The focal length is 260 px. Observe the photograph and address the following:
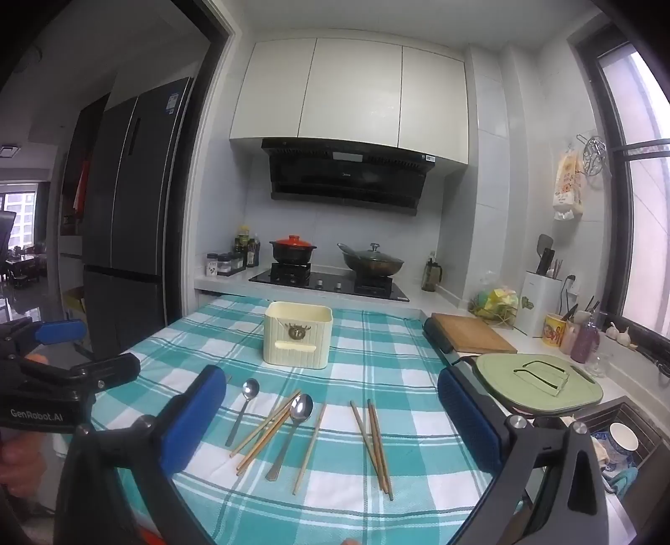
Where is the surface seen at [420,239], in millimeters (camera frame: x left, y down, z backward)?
(-562, -317, -1523)

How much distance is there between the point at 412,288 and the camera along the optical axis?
145.1cm

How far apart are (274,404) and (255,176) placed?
1481 millimetres

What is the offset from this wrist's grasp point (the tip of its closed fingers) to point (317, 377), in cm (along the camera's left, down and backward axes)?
(3.0, 16.3, -43.6)

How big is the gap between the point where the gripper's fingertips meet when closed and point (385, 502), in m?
0.28

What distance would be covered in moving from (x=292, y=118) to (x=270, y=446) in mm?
1331

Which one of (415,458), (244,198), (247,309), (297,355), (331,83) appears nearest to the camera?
(415,458)

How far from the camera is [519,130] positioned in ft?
2.62

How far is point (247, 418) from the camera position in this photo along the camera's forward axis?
0.39 meters

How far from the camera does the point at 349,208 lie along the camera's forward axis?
1522mm

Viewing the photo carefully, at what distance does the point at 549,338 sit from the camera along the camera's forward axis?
2.300 feet

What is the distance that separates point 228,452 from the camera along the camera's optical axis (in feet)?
1.01

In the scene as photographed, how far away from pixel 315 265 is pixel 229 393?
47.93 inches

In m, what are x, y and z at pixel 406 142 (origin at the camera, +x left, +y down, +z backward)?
(-0.372, -0.716, -1.067)

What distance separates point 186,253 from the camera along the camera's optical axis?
993 mm

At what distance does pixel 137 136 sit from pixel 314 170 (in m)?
1.04

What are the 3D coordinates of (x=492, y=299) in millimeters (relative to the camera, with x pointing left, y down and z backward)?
(-650, 37, -885)

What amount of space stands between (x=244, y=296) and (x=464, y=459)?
993 millimetres

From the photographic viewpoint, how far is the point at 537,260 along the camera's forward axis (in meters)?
0.85

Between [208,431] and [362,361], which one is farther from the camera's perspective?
[362,361]

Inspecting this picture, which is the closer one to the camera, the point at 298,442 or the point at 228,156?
the point at 298,442

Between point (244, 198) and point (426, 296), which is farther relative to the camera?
point (244, 198)

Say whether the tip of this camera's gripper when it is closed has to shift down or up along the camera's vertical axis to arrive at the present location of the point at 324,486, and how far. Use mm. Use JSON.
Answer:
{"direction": "down", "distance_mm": 232}

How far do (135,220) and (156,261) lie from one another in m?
0.27

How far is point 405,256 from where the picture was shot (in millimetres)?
1555

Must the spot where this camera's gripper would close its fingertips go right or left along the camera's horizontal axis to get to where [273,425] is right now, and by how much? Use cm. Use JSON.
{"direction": "left", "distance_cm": 9.7}

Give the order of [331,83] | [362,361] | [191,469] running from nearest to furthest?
[191,469], [362,361], [331,83]
